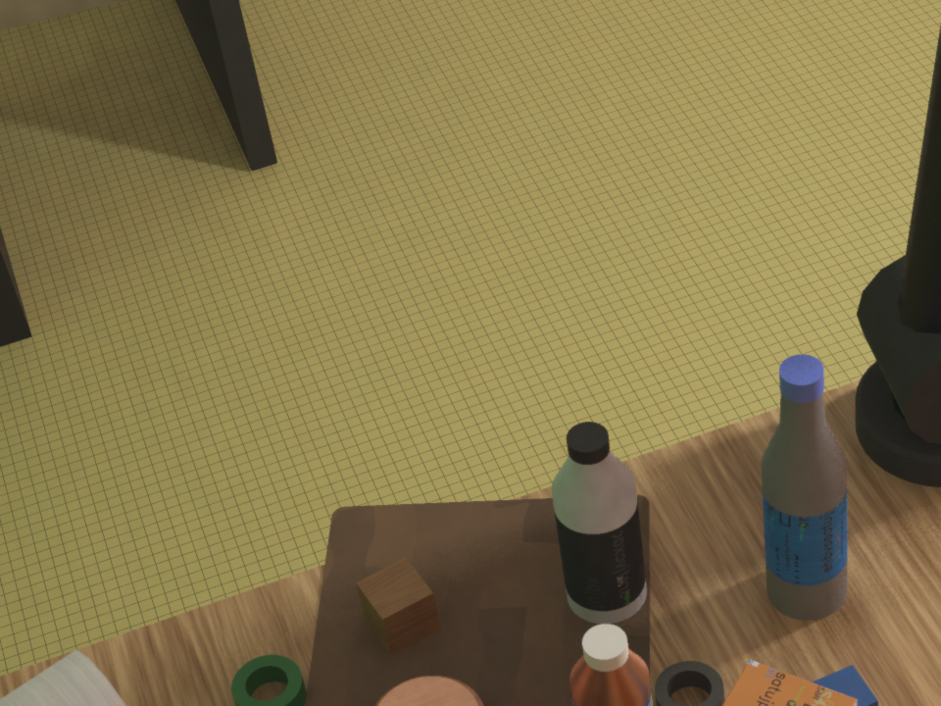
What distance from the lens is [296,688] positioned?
5.105ft

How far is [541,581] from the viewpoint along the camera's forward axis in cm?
162.5

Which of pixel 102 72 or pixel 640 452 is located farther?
pixel 102 72

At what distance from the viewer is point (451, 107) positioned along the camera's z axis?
3.328 metres

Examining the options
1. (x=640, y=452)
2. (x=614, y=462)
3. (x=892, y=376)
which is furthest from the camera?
(x=640, y=452)

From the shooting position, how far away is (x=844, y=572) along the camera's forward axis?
61.19 inches

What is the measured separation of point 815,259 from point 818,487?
1.530 metres

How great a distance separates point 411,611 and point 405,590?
1.6 centimetres

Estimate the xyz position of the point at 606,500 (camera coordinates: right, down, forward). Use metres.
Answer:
(0.096, 0.105, 1.503)

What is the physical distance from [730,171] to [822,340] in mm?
389

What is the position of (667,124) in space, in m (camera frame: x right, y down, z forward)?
(0.300, -0.349, 3.229)

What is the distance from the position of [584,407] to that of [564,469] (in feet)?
4.266

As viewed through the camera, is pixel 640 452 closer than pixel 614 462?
No

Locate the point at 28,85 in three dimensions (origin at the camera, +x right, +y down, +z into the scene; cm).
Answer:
(-73.4, -44.4, 351.7)

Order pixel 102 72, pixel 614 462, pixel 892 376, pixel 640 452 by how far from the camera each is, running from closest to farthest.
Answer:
pixel 614 462
pixel 892 376
pixel 640 452
pixel 102 72

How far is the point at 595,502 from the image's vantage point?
150.3 centimetres

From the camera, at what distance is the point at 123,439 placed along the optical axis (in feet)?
9.440

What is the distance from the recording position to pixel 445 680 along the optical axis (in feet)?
4.999

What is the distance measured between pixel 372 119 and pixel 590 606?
1.856 m

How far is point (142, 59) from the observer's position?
11.585 ft

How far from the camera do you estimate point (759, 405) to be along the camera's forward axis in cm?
277.5

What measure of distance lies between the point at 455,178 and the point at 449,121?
14.5cm
